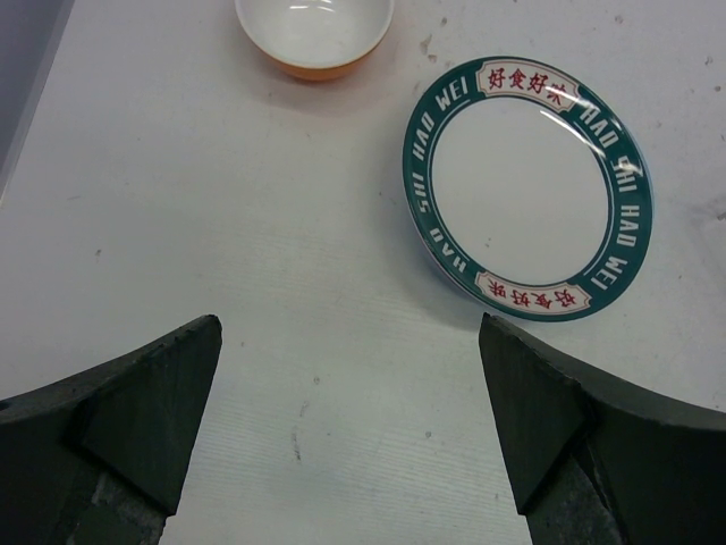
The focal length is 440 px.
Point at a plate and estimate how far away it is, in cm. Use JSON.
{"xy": [528, 181], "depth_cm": 34.7}
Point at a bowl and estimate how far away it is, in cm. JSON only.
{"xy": [315, 40], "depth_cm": 36.5}
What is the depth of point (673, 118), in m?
0.386
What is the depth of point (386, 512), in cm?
31.8
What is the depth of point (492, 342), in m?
0.138
